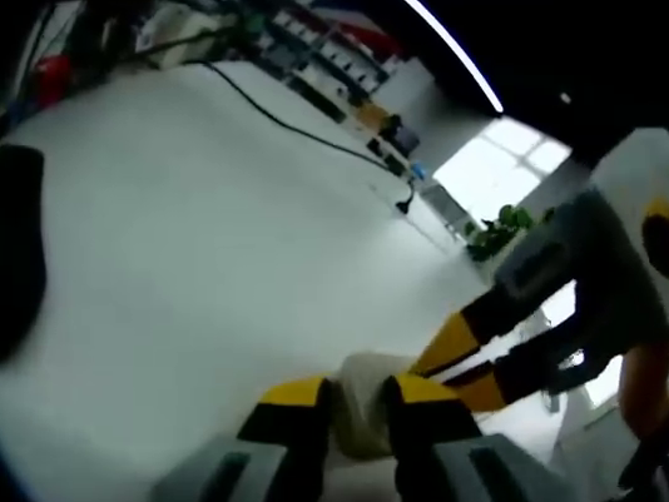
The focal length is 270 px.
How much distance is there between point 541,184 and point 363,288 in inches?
131.39

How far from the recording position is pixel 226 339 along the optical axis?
0.104m

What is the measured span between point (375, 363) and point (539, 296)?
3.22 inches

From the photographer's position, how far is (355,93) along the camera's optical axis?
13.611 ft

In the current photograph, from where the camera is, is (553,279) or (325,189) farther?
(325,189)

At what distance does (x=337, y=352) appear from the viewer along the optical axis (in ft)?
0.475

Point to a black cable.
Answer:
(291,128)

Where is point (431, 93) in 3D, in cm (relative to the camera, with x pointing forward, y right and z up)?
(430.9, 185.7, 321.2)

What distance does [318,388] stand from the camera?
0.313 ft

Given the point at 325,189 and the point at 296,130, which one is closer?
the point at 325,189

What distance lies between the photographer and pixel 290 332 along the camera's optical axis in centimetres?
13.2

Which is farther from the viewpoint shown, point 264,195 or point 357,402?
point 264,195

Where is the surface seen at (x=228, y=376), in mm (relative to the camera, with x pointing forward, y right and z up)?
(92, -44, -50)

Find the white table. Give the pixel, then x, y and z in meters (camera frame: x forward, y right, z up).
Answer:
[203, 242], at (0.131, -0.072, 0.005)

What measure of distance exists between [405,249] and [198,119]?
0.327 meters

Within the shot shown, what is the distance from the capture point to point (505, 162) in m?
2.988

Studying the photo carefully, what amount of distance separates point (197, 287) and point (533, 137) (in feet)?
13.847

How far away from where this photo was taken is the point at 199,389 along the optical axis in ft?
0.260

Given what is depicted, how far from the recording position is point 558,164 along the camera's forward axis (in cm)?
219.7
